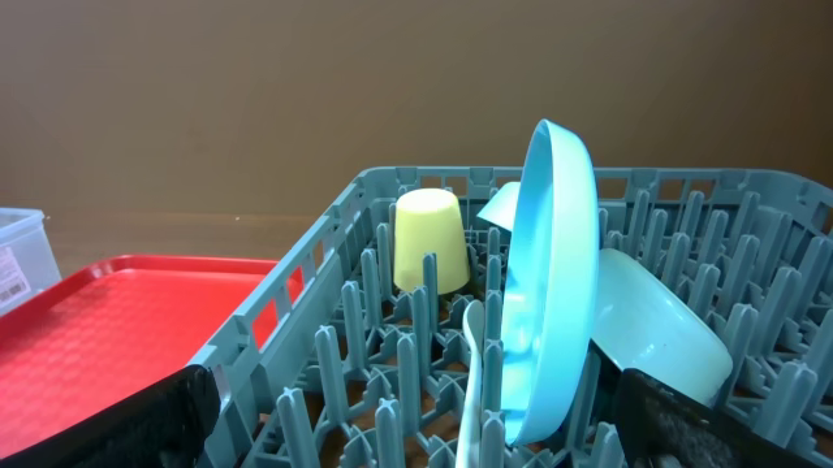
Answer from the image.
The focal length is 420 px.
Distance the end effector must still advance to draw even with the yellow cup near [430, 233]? 27 cm.
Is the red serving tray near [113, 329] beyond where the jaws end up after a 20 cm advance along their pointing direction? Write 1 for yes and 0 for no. 1
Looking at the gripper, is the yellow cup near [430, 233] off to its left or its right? Right.
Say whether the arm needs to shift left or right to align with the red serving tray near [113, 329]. Left.
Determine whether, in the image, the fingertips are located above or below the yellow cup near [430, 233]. Below.
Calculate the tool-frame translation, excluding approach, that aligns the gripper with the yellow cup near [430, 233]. Right: 1 cm, down: 9 cm.
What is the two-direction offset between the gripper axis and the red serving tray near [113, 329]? Left: 30 cm, down: 19 cm.
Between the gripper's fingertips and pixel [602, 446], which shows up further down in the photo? Pixel [602, 446].
